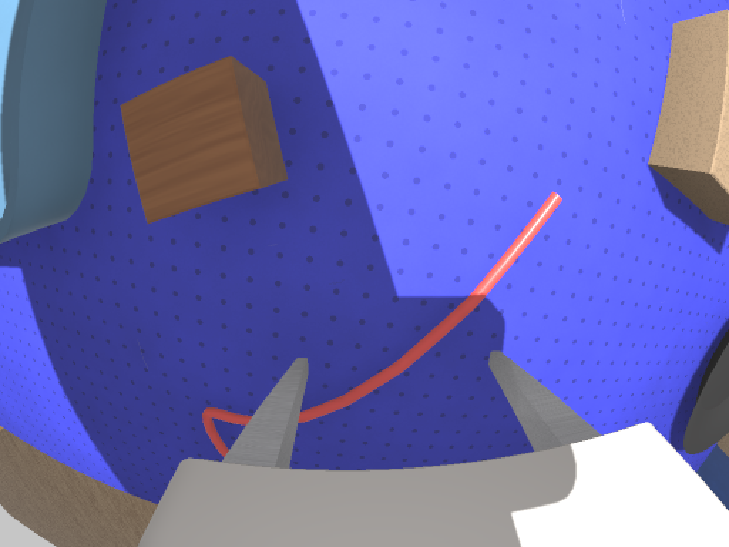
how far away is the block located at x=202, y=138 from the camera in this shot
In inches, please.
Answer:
about 3.3 inches
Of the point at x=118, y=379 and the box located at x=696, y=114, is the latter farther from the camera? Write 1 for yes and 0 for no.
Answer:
0
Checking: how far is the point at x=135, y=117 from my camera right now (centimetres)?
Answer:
about 8.0 centimetres
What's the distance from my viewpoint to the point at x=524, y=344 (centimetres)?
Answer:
about 15.3 centimetres
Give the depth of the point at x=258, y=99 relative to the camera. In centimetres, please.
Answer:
about 10.0 centimetres
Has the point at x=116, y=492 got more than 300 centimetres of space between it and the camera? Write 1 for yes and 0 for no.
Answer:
0
